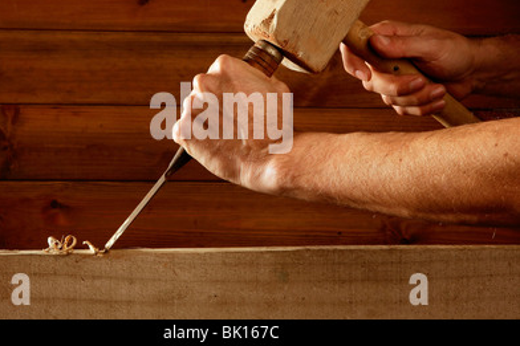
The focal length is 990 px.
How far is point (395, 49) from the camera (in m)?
0.988
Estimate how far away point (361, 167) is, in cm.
81.4
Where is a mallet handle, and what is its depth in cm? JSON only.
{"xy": [405, 68], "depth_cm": 100.7}
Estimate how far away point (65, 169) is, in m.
1.332
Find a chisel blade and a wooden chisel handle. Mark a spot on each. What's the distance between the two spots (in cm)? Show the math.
Chisel blade: pixel (151, 194), depth ~ 89.9 cm
Wooden chisel handle: pixel (258, 61), depth ~ 89.4 cm
Difference in the image plane ~ 15.4 cm
Depth difference = 89.9 - 89.4 = 0.5 cm
Total distance = sqrt(difference in the image plane**2 + depth difference**2) = sqrt(15.4**2 + 0.5**2) = 15.4 cm
